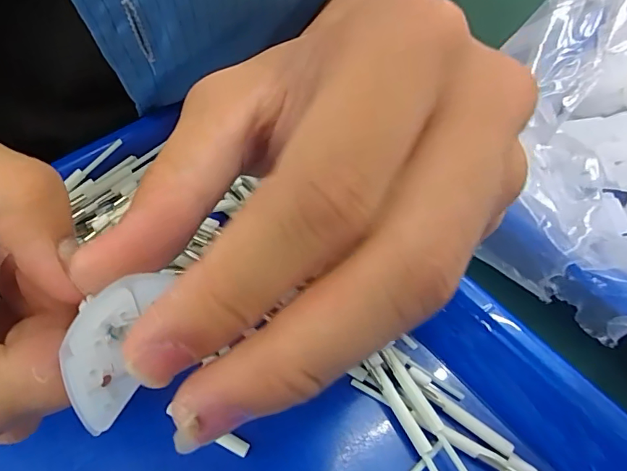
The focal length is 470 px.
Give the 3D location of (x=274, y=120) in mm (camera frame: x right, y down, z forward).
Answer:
(-12, -29, 124)

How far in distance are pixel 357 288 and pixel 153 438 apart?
119 mm

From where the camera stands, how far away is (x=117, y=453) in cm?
15.2

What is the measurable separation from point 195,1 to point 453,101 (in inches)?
4.24

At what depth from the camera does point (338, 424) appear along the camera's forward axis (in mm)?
167

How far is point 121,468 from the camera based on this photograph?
0.150 m

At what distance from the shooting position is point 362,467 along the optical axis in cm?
16.0

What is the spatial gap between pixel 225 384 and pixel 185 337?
1.1cm

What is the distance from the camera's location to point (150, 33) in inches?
6.47

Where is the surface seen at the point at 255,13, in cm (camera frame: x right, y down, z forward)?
(-2.5, -8.3, 18.6)

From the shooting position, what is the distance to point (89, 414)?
0.088m

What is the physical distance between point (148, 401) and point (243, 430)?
0.124 feet

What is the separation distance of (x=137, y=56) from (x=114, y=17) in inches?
0.73

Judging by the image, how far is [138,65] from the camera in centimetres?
17.4

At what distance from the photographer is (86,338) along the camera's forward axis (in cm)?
8.9

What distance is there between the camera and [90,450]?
0.152m

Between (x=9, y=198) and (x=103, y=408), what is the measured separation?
53 mm

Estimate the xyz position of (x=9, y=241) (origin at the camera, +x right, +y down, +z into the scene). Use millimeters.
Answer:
(-73, 1, 100)
